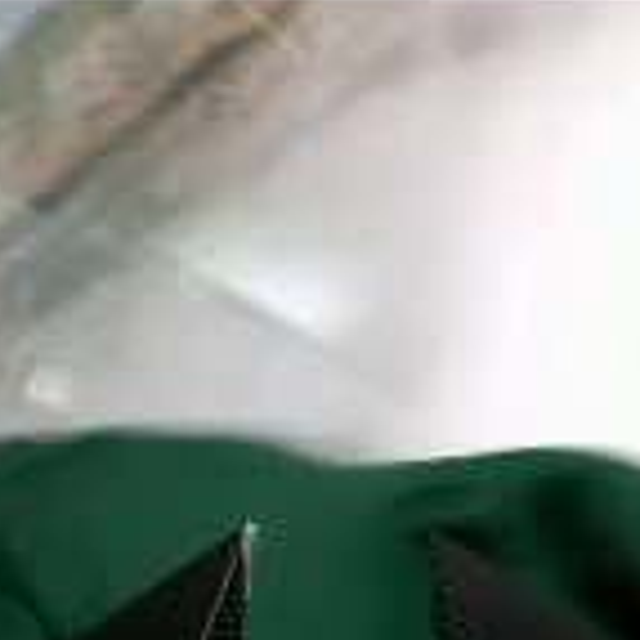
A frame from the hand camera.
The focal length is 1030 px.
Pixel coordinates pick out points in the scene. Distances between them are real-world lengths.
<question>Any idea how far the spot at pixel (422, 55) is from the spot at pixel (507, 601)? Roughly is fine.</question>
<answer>Somewhere around 18 in.</answer>
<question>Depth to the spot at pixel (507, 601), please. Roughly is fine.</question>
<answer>6 in or so.</answer>
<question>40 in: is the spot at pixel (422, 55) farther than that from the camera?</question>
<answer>no</answer>
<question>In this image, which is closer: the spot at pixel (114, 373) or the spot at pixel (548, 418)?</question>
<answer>It looks like the spot at pixel (548, 418) is nearer.</answer>
